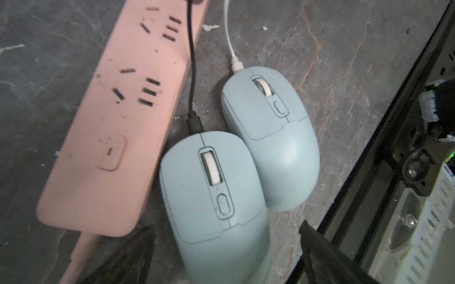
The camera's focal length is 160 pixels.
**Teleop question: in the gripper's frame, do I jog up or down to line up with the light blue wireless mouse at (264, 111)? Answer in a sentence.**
Move up.

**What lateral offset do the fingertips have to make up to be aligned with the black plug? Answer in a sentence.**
My estimate is 2.2 centimeters left.

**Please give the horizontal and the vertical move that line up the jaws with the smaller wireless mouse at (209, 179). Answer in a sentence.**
Correction is 0.9 centimeters left and 3.1 centimeters up.

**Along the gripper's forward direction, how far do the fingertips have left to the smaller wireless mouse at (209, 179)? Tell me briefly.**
Approximately 0.9 centimeters.

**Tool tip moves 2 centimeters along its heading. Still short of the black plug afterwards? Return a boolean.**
true

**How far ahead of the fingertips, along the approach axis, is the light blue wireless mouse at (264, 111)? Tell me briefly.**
4.4 centimeters more.

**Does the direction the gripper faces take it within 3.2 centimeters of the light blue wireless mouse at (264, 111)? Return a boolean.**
false

